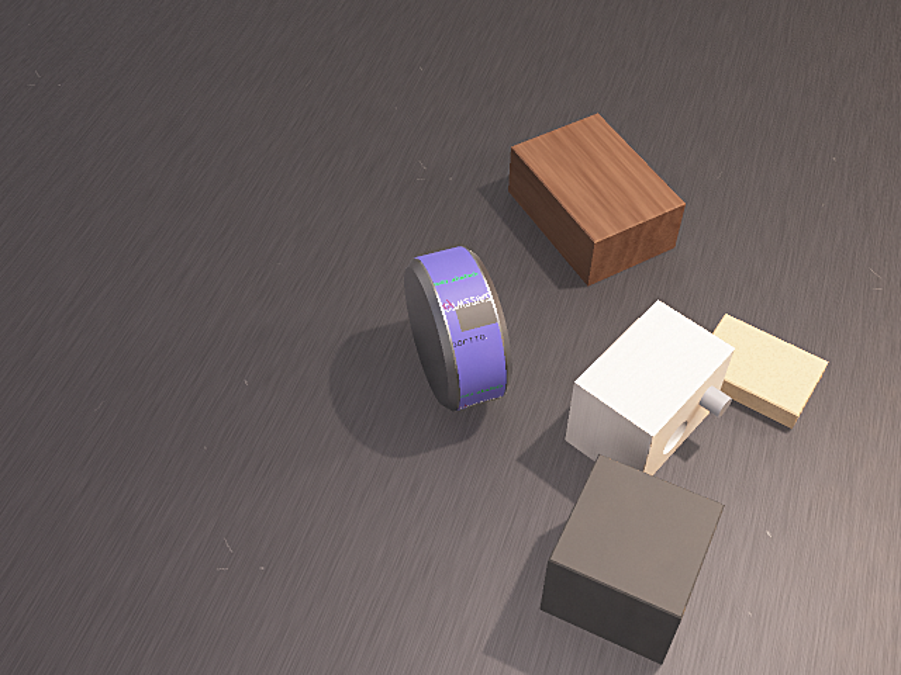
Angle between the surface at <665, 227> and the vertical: 0 deg
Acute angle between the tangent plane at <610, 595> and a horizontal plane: 89 deg
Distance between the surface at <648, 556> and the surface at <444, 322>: 5.9 in
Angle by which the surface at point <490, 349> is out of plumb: 33 deg
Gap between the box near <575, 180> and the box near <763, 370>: 2.5 in
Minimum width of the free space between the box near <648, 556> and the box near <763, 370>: 3.8 in
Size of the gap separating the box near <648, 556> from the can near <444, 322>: 2.6 in
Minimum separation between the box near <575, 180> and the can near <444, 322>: 3.1 in
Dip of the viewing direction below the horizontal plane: 52 deg
